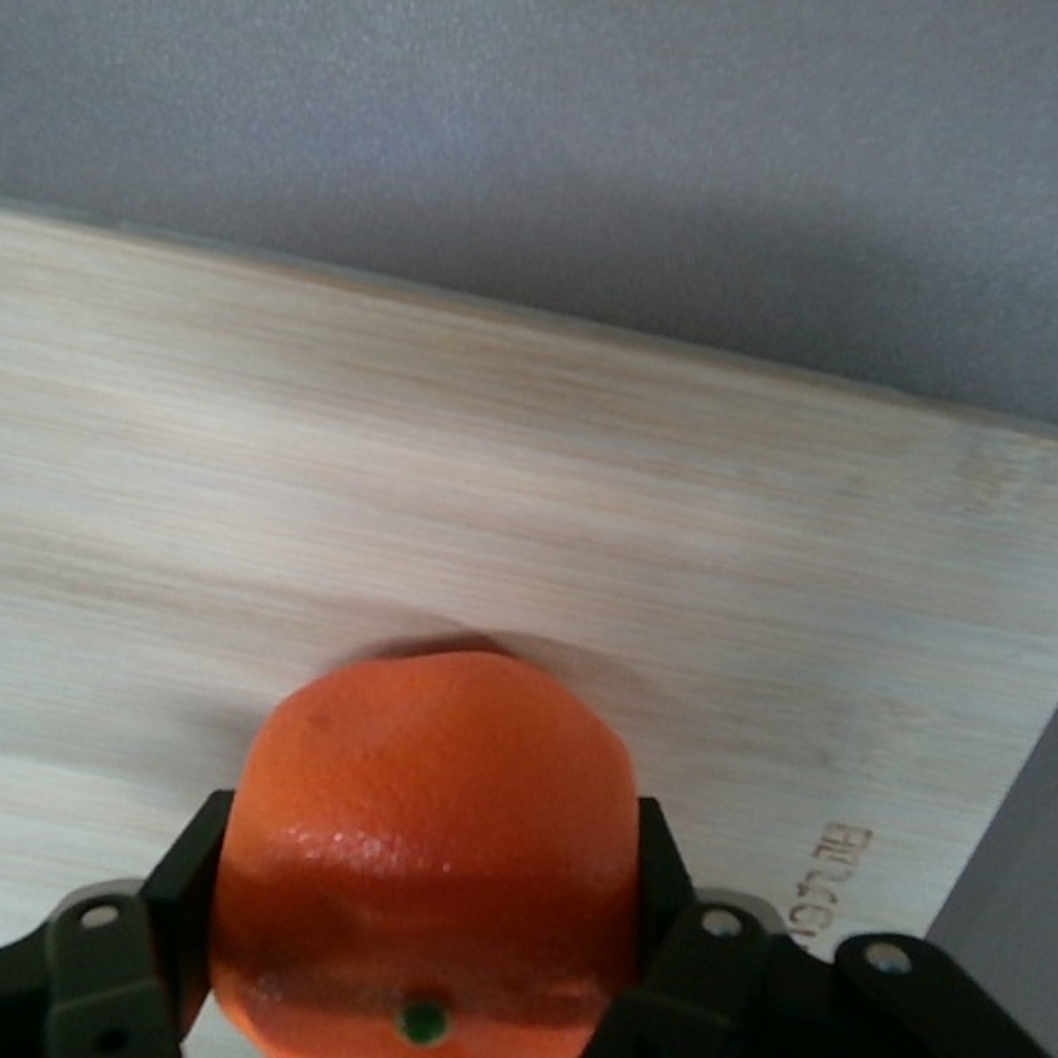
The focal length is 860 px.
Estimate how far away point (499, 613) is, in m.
0.158
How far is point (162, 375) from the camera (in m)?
0.143
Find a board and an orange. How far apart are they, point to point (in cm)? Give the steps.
Board: pixel (111, 483), depth ~ 15.1 cm
Orange: pixel (428, 876), depth ~ 11.7 cm
Difference in the image plane ~ 8.1 cm
Depth difference = 15.1 - 11.7 = 3.4 cm
Total distance = sqrt(difference in the image plane**2 + depth difference**2) = sqrt(8.1**2 + 3.4**2) = 8.8 cm
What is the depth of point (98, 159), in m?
0.141
